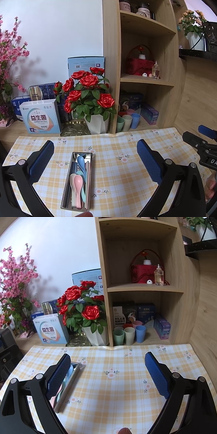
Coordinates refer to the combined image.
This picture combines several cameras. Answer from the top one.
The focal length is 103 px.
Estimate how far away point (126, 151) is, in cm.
50.8
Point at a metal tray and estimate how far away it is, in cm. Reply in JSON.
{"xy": [66, 192], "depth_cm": 28.0}
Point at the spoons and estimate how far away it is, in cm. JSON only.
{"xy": [78, 182], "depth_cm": 32.5}
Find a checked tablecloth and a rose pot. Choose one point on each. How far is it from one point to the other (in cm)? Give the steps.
Checked tablecloth: pixel (129, 175), depth ≈ 37.1 cm
Rose pot: pixel (98, 123), depth ≈ 58.6 cm
Difference in the image plane ≈ 24.9 cm
Depth difference = 58.6 − 37.1 = 21.5 cm
Distance = √(difference in the image plane² + depth difference²) = √(24.9² + 21.5²) = 32.9 cm
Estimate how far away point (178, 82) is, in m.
0.510
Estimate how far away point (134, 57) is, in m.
0.707
